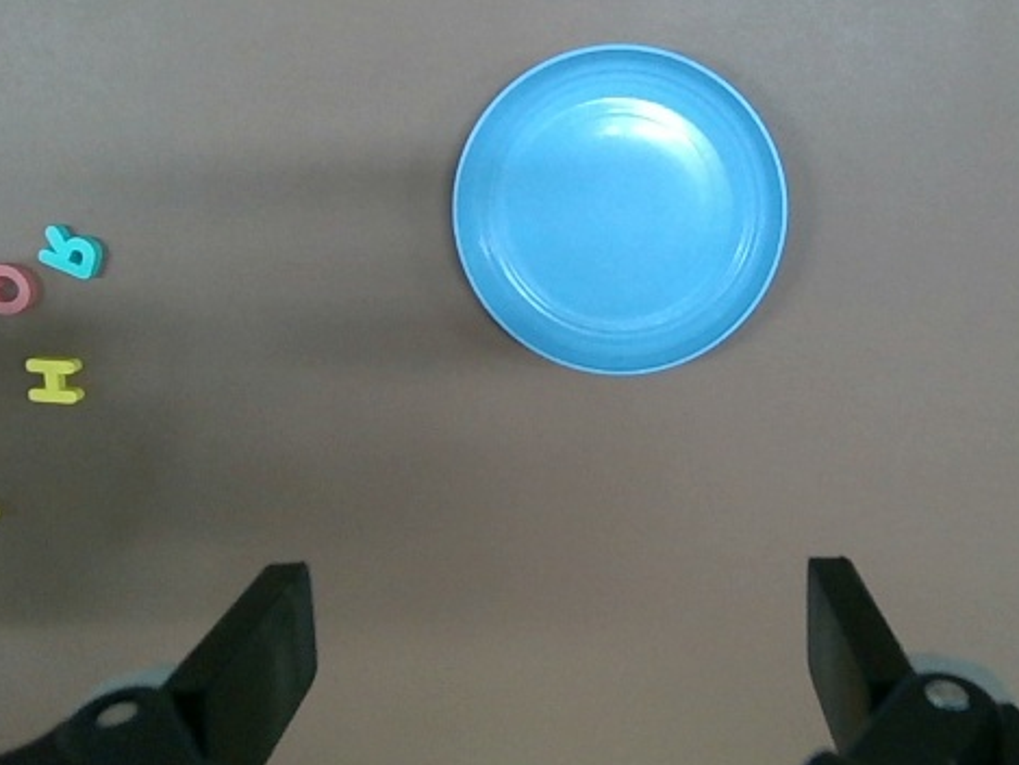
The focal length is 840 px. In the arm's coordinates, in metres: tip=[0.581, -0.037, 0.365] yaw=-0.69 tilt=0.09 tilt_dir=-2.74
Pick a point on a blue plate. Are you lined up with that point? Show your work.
Blue plate: at (620, 190)
Going straight down, the gripper lands at: (618, 244)
Gap right in the image ≈ 0.001 m
Gap up in the image ≈ 0.033 m
Image right, in the arm's axes = (cos(yaw), sin(yaw)) = (cos(-0.69), sin(-0.69)) = (0.771, -0.637)
Image up, in the arm's axes = (-sin(yaw), cos(yaw)) = (0.637, 0.771)
Move = gap right × image right + gap up × image up = 0.001 × (0.771, -0.637) + 0.033 × (0.637, 0.771) = (0.022, 0.025) m
Goal = tip + move = (0.581, -0.037) + (0.022, 0.025) = (0.603, -0.012) m
Length of the move = √(0.022² + 0.025²) = 0.033 m
Lined up (within 0.02 m)? 0.033 ≥ 0.02, so no
